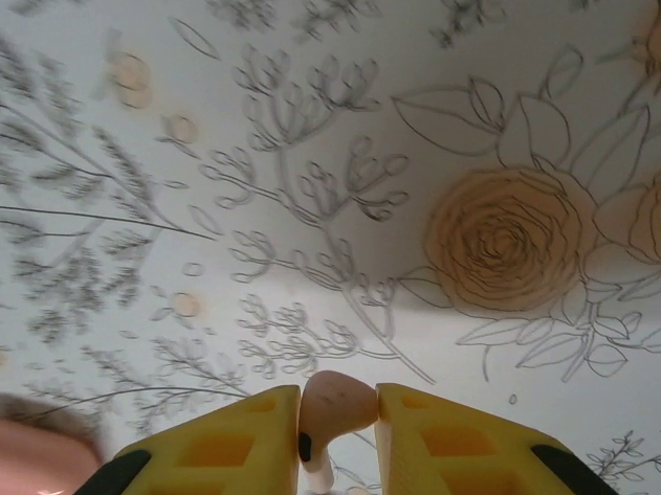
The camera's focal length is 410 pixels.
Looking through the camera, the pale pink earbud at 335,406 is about 3in away.
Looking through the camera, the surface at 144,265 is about 5in away.
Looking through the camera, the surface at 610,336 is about 4in away.
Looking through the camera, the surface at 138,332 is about 6in away.
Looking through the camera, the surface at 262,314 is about 5in away.
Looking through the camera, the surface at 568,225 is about 4in away.
